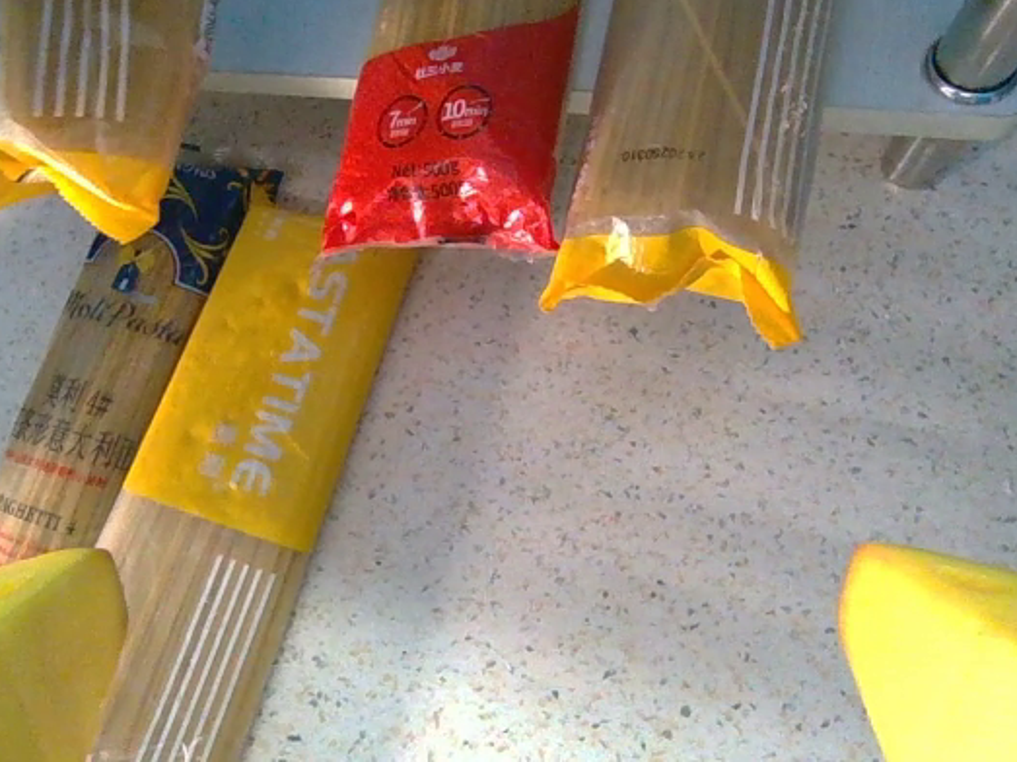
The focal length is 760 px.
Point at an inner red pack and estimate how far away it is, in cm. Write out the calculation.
Pixel: (454, 125)
Edges: (348, 128), (556, 132)
Apparent size = √((556 - 348)² + (132 - 128)²) = 208 px
Physical size ≈ 7.7 cm
Distance = focal length · physical size / apparent size = 760 · 7.7 / 208 = 28.1 cm
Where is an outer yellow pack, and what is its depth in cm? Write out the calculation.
Pixel: (245, 442)
Edges: (190, 343), (362, 405)
Apparent size = √((362 - 190)² + (405 - 343)²) = 183 px
Physical size ≈ 8.0 cm
Distance = focal length · physical size / apparent size = 760 · 8.0 / 183 = 33.2 cm
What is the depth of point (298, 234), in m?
0.337
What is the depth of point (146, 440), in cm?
31.8
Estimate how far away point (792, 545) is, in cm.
28.1
